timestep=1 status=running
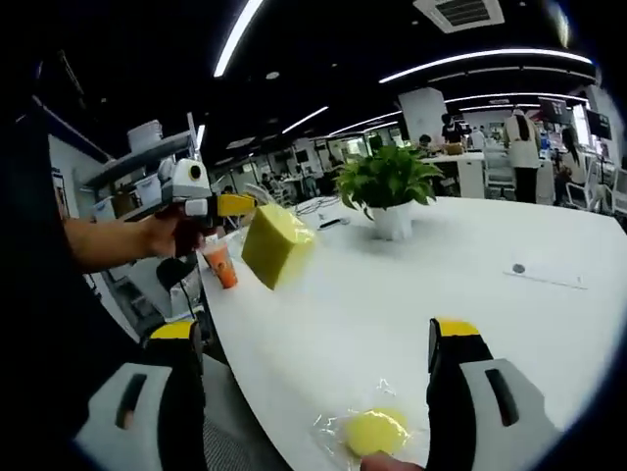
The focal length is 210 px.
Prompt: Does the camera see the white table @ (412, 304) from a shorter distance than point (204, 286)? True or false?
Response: True

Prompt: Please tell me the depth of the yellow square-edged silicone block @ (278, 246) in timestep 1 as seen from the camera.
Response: 21.7 cm

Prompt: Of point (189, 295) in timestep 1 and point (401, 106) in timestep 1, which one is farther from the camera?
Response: Point (401, 106) in timestep 1

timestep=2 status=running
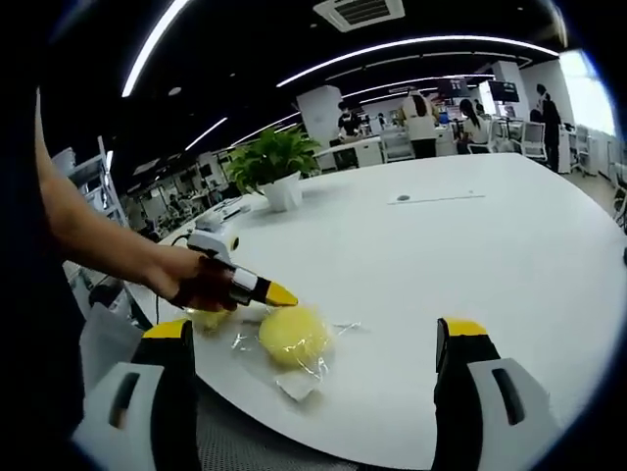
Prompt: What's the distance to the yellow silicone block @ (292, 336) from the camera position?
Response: 21.5 cm

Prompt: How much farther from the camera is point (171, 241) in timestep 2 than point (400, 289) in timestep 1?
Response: 61.5 cm

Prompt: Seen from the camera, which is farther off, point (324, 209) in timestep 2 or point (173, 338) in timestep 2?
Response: Point (324, 209) in timestep 2

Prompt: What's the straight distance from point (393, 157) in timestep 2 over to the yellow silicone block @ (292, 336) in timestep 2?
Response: 324.1 cm

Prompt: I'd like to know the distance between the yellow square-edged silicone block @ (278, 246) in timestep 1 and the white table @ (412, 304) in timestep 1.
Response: 33.5 cm

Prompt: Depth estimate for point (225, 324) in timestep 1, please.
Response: 49.2 cm

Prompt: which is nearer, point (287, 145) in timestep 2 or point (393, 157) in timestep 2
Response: Point (287, 145) in timestep 2

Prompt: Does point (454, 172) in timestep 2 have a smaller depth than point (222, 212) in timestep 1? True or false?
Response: False

